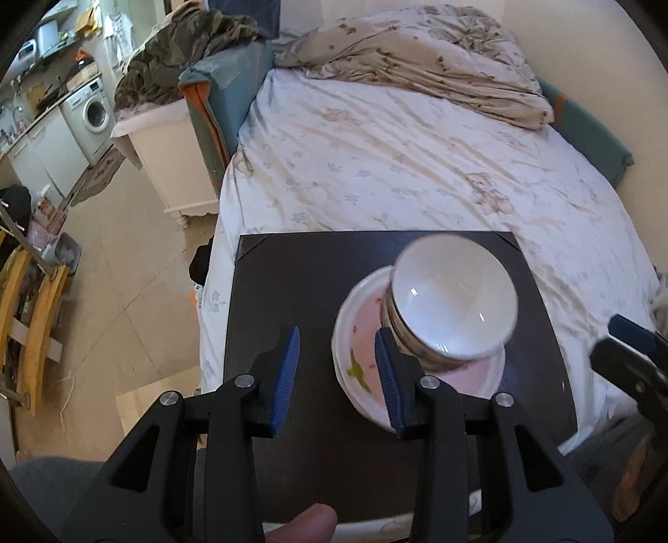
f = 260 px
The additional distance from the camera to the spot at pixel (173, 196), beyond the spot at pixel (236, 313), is 511 millimeters.
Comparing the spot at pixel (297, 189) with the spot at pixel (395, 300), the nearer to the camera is the spot at pixel (395, 300).
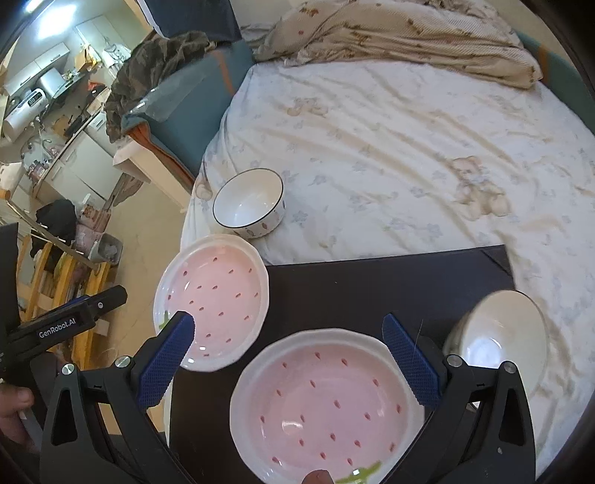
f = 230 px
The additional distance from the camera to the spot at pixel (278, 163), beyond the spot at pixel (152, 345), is 342 millimeters.
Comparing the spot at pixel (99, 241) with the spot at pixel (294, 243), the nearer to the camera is the spot at pixel (294, 243).
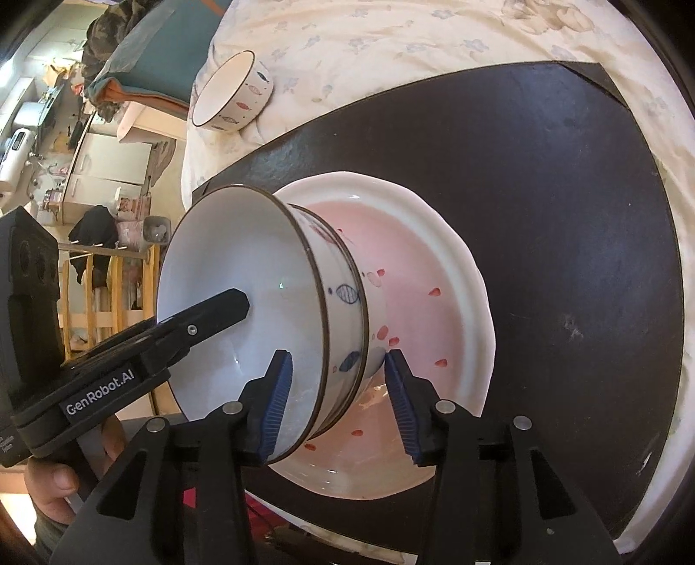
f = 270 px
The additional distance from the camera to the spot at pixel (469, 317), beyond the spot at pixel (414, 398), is 26 millimeters.
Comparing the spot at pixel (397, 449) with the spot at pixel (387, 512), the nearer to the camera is the spot at pixel (397, 449).
